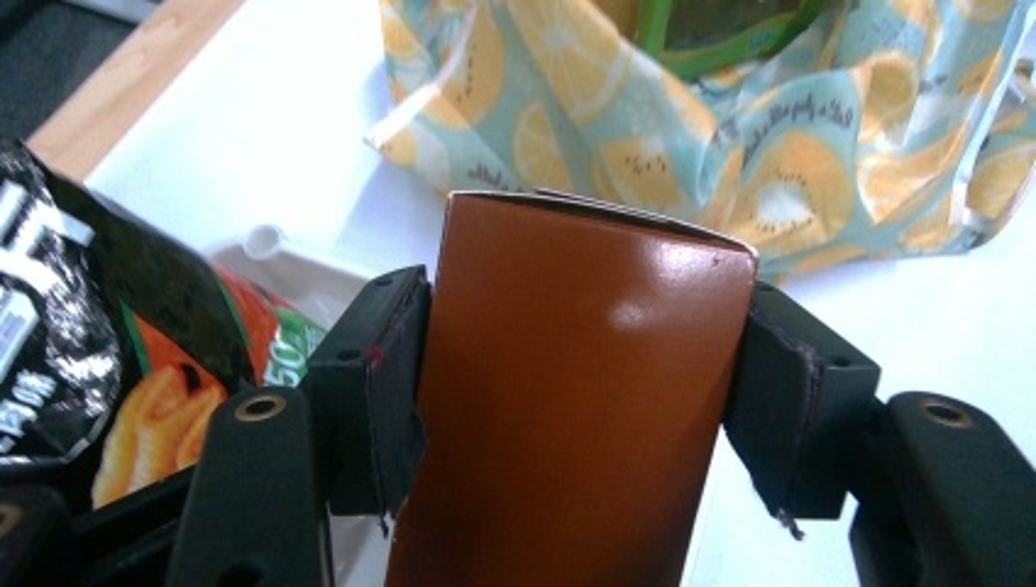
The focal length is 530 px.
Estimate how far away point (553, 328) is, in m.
0.09
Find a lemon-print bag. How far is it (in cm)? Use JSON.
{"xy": [844, 152], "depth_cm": 17.5}
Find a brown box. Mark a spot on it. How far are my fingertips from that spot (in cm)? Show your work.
Where the fingertips would meet: pixel (565, 303), depth ≈ 11.2 cm
Brown box: pixel (594, 292), depth ≈ 8.5 cm
Ahead = object depth − fingertip depth = 8.5 − 11.2 = -2.7 cm
Right of the fingertips ≈ 0.2 cm
Down from the fingertips ≈ -0.2 cm
Total distance = √(ahead² + right² + down²) = √((-2.7)² + 0.2² + (-0.2)²) = 2.7 cm
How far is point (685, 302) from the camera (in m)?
0.08
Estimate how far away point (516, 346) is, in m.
0.09
